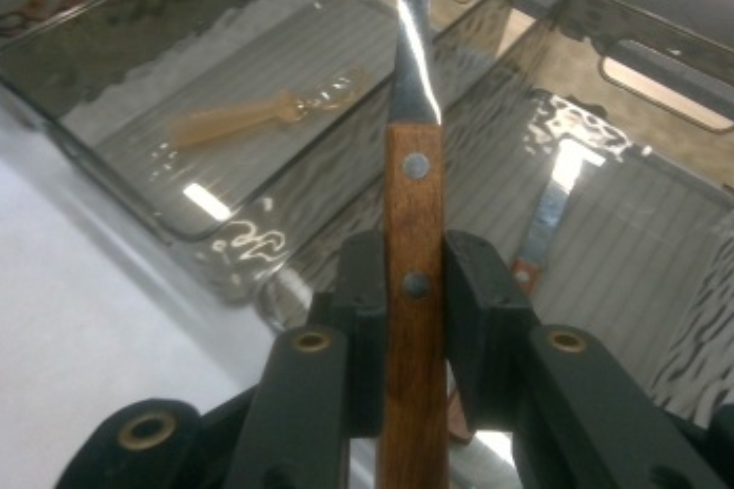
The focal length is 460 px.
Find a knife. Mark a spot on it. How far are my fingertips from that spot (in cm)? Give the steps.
Where the fingertips would meet: pixel (408, 262), depth: about 11.2 cm
Knife: pixel (412, 458), depth: about 8.2 cm
Ahead = object depth - fingertip depth = 8.2 - 11.2 = -3.0 cm
Right of the fingertips: about -0.2 cm
Down from the fingertips: about 3.3 cm
Straight-line distance = sqrt(ahead^2 + right^2 + down^2) = sqrt((-3.0)^2 + (-0.2)^2 + 3.3^2) = 4.5 cm
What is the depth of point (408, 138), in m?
0.087
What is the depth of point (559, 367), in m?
0.062
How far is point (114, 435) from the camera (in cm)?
5.5
